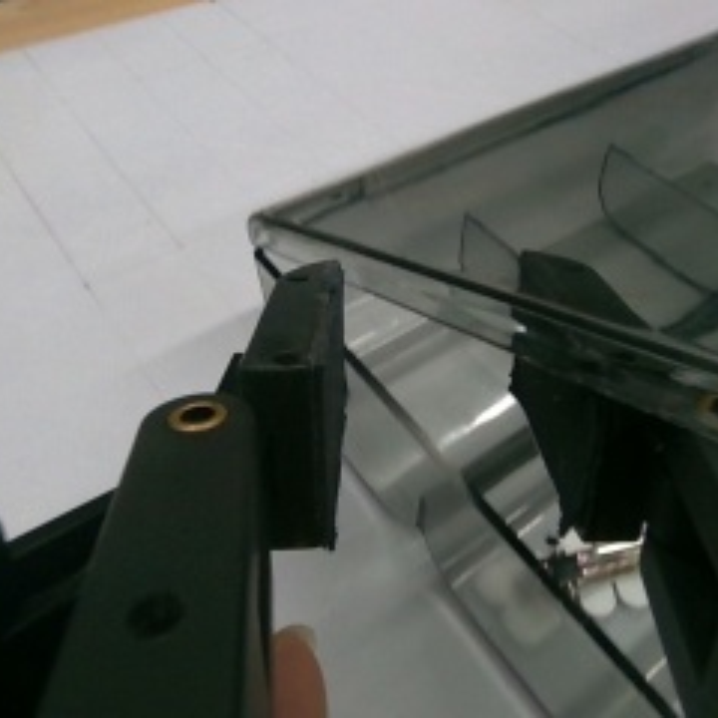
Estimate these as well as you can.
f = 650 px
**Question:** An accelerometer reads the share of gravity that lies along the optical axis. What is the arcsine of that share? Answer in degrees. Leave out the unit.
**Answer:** 52

